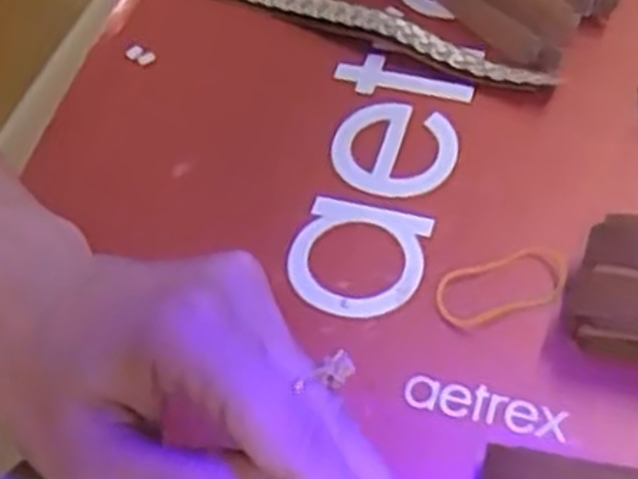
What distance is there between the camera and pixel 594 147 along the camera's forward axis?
43.7cm

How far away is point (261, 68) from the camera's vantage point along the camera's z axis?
0.478m

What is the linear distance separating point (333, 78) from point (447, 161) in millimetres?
73

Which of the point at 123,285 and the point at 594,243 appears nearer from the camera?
the point at 123,285

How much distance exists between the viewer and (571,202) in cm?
42.0

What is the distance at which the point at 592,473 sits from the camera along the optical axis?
346mm

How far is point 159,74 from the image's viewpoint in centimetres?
48.7

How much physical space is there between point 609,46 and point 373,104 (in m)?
0.117

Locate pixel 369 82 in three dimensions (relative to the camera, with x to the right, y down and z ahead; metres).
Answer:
(0.024, -0.074, 0.469)

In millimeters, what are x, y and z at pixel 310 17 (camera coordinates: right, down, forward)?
(-4, -109, 488)

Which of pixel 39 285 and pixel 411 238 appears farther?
pixel 411 238

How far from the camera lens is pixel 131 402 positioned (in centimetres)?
25.7

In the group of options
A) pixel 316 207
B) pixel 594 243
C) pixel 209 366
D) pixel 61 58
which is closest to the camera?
pixel 209 366

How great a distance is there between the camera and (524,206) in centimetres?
42.3

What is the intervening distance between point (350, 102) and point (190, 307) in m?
0.239

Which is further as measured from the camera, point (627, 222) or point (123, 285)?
point (627, 222)

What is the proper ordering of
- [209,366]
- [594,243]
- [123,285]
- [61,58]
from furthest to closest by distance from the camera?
[61,58] > [594,243] > [123,285] > [209,366]

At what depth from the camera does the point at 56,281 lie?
11.13 inches

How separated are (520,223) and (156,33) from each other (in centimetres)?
20.6

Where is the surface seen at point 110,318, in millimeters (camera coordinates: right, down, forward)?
(-52, 20, 257)

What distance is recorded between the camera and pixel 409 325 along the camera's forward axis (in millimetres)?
395

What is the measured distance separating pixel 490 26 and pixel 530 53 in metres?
0.026
